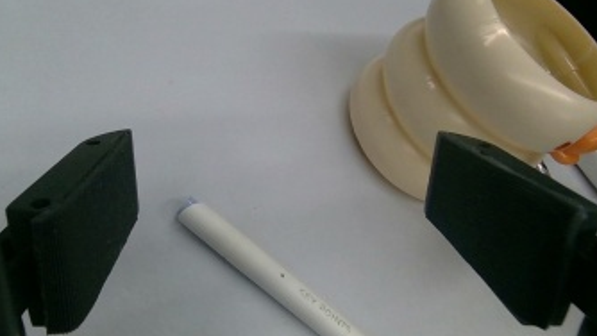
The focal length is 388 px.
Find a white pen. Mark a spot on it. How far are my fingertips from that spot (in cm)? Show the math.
Where the fingertips would meet: pixel (292, 172), depth ≈ 11.2 cm
White pen: pixel (281, 281), depth ≈ 16.4 cm
Forward = object depth − fingertip depth = 16.4 − 11.2 = 5.2 cm
Right of the fingertips ≈ 0.0 cm
Down from the fingertips ≈ 4.9 cm
Straight-line distance = √(forward² + right² + down²) = √(5.2² + 0.0² + 4.9²) = 7.1 cm
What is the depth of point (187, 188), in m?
0.18
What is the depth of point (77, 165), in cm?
8.3
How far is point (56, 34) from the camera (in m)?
0.19
